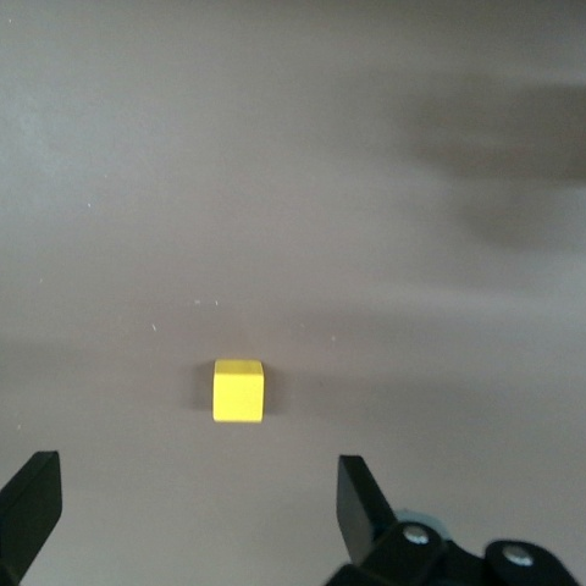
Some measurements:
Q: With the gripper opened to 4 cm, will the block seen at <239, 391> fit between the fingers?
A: no
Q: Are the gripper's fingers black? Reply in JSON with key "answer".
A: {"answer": "yes"}
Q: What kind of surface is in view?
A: A plain grey surface
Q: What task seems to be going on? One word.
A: Grasping
